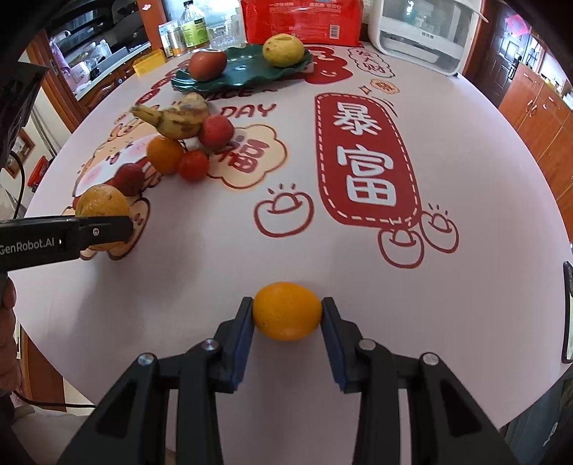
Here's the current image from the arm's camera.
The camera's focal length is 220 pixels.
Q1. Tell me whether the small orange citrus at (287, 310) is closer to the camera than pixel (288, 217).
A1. yes

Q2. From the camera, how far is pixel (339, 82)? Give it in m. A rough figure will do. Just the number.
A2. 0.25

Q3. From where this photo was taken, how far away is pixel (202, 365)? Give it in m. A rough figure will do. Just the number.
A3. 0.06

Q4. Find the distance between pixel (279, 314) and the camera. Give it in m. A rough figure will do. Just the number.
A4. 0.10

